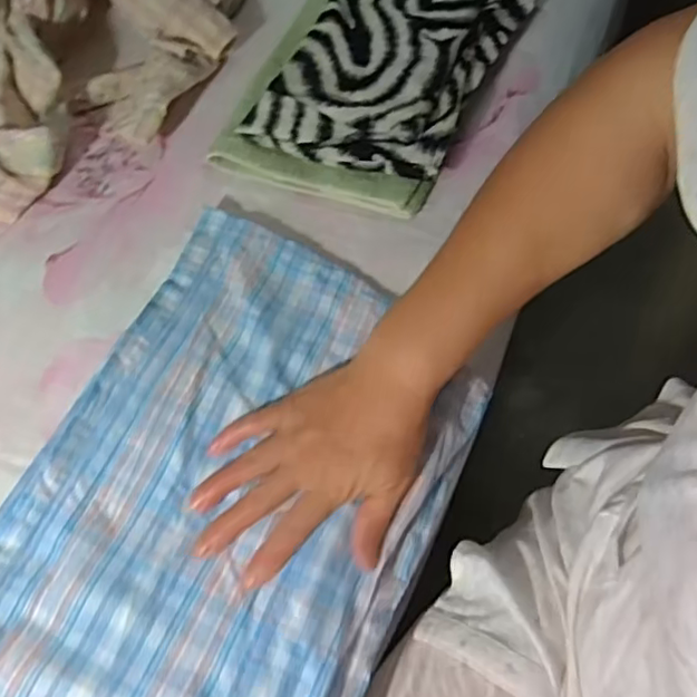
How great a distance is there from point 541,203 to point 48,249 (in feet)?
1.215

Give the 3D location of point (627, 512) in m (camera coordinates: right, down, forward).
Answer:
(0.162, 0.095, 0.405)

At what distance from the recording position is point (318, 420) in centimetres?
42.2

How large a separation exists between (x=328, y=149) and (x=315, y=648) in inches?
13.65

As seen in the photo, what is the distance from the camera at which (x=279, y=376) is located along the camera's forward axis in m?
0.455

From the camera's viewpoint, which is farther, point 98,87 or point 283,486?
point 98,87

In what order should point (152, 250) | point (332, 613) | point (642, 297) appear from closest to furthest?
point (332, 613) → point (152, 250) → point (642, 297)

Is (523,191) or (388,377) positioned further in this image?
(388,377)

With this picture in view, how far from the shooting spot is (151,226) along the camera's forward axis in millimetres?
533

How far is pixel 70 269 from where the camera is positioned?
20.09 inches

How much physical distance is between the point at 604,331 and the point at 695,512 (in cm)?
63.0

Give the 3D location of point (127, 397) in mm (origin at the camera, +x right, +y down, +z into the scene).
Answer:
(-150, 33, 455)

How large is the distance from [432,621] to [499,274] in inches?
8.87

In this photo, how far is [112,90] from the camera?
603 millimetres

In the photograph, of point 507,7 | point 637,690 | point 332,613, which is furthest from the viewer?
point 507,7

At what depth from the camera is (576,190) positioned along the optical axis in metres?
0.353

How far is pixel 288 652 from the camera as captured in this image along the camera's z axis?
0.390 m

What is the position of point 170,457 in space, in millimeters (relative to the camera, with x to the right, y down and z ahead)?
(-117, 70, 438)

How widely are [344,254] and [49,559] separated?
285 mm

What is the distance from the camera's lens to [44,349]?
0.483 metres

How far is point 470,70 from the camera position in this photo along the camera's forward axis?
54.4 centimetres

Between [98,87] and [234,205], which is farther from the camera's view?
[98,87]

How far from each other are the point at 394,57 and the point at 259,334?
0.246 metres
